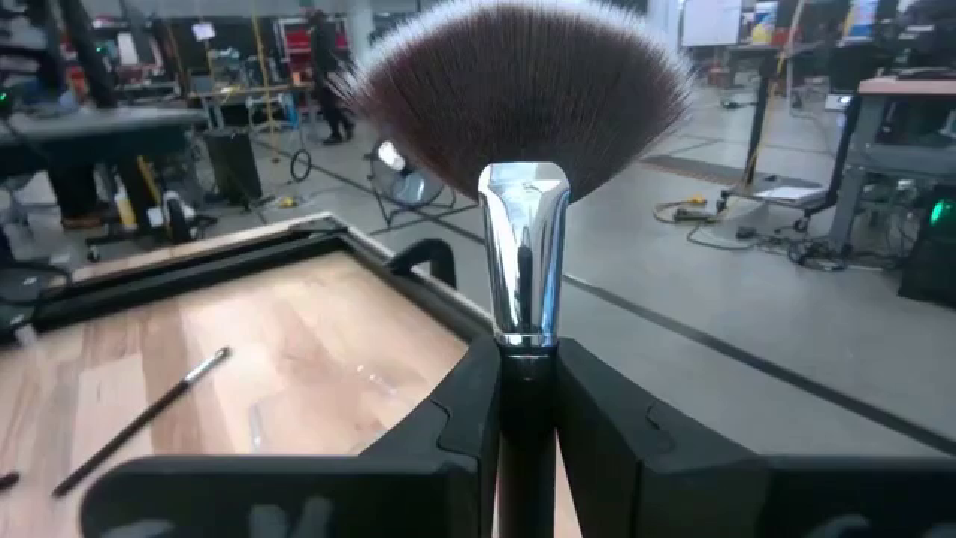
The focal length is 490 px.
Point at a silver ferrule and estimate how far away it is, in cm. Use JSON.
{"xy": [523, 187], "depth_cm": 9.5}
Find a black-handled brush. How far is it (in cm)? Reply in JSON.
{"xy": [519, 91], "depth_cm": 9.4}
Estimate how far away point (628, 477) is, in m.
0.063
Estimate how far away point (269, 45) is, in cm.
411.7
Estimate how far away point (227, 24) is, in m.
3.982
